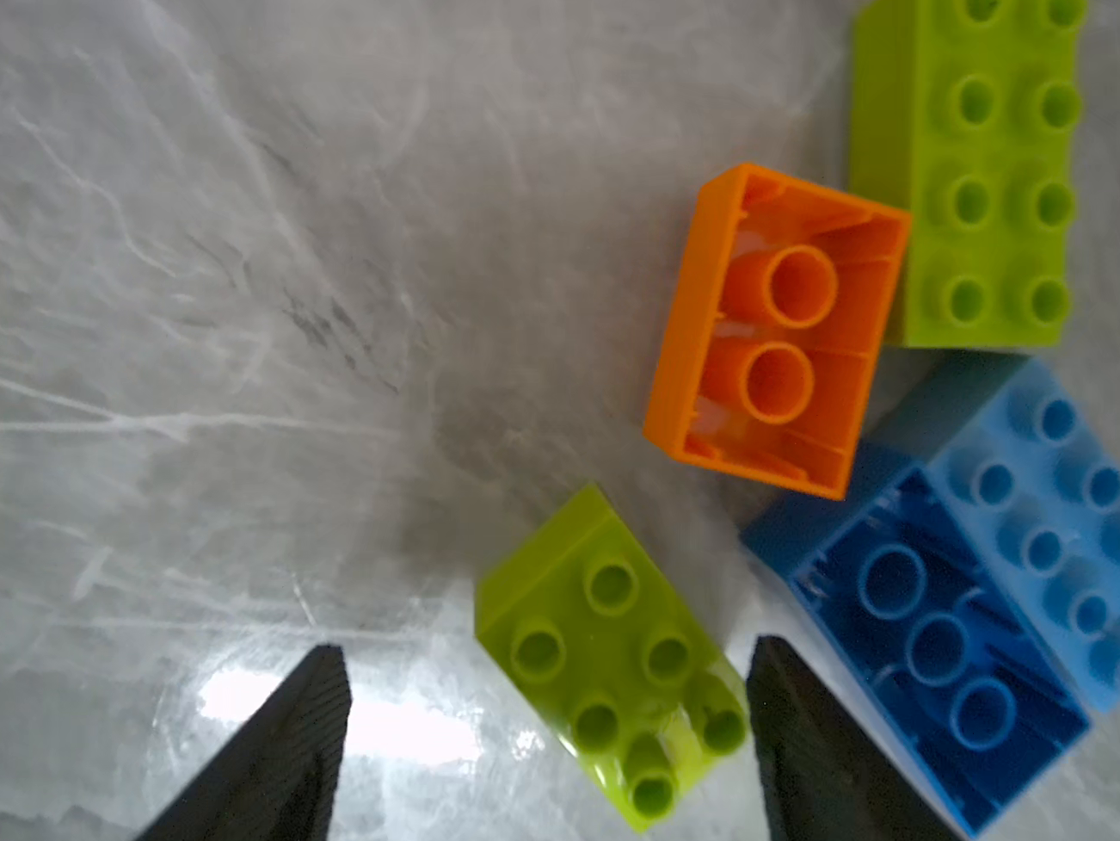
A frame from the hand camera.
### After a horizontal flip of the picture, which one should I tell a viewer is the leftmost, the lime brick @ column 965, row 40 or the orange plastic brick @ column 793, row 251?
the lime brick

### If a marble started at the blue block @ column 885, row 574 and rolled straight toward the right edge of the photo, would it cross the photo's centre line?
no

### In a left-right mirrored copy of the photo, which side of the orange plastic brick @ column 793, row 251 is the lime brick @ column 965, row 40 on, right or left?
left

